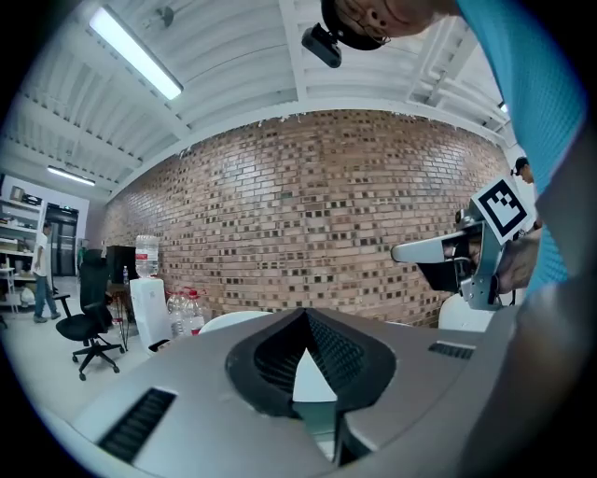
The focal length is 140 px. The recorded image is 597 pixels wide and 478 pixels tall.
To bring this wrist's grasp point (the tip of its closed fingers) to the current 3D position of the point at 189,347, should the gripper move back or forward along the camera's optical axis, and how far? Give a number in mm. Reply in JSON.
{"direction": "back", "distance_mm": 61}

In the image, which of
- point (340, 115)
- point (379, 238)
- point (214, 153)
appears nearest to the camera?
point (379, 238)

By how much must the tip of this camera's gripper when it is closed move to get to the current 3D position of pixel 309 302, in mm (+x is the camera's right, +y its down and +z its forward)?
(55, 445, 892)

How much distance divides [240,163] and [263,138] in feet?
1.115

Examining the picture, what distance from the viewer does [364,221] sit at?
1.012 meters

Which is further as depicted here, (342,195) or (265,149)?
(265,149)

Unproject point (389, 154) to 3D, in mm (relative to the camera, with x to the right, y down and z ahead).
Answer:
(789, -726, 1036)

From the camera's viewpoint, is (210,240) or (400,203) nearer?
(400,203)

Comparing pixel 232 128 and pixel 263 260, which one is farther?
pixel 232 128

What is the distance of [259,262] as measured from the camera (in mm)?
1078

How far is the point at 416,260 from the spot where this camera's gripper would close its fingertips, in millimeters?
150

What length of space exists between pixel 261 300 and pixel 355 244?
85.0 cm

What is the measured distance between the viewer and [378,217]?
1.002 m

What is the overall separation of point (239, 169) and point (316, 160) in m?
0.716

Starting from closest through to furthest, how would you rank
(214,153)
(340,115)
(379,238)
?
1. (379,238)
2. (340,115)
3. (214,153)

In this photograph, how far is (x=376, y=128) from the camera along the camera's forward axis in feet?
3.523

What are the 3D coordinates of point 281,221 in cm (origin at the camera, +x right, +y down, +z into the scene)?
(-15.3, -11.0, 108.9)

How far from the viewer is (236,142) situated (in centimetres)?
123.8

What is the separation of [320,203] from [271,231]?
1.428ft

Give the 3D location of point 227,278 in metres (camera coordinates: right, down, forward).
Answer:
(-0.630, 0.367, 1.100)

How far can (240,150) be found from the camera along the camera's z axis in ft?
3.993

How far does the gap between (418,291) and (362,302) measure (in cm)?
49.1

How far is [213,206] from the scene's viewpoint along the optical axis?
1.187 meters

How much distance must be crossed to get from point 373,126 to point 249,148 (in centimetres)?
123.2

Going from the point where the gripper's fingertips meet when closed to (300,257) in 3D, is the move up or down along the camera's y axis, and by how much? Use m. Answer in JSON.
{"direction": "down", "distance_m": 0.107}

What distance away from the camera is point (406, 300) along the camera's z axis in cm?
90.8

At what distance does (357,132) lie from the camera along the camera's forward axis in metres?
1.090
